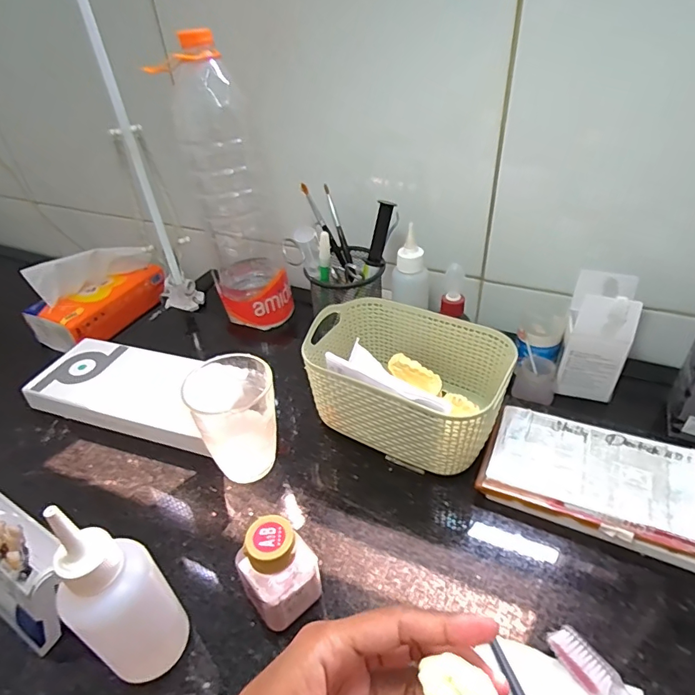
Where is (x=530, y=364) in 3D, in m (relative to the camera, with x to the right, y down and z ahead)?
(0.184, 0.017, 0.470)

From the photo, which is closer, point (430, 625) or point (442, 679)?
point (442, 679)

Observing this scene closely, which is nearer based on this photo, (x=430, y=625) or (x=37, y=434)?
(x=430, y=625)

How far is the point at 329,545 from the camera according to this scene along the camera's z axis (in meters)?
0.34

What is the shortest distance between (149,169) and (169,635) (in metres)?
0.46

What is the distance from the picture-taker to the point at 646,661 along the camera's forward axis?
0.28 meters

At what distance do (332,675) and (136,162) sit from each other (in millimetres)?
516

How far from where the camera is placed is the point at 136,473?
1.332 feet

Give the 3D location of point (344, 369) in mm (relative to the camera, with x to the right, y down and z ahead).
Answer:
(-2, 18, 369)

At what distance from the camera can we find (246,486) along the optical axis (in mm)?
390

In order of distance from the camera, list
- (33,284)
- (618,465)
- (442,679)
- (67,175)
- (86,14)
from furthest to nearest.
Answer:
(67,175) > (33,284) > (86,14) > (618,465) > (442,679)

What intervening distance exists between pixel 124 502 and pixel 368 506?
0.20 m

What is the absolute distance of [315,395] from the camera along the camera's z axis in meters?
0.41

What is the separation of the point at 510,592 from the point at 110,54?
615 millimetres

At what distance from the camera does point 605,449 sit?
1.220 feet

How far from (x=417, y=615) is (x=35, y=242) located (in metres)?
1.27

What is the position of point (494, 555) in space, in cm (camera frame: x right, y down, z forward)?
(10.5, 14.9, 33.3)

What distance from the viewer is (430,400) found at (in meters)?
0.34

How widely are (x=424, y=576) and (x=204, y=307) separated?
471 millimetres

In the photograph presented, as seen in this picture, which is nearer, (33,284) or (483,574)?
(483,574)

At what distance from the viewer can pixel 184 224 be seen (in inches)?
22.87

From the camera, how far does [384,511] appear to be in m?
0.36

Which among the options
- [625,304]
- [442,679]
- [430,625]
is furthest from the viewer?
[625,304]
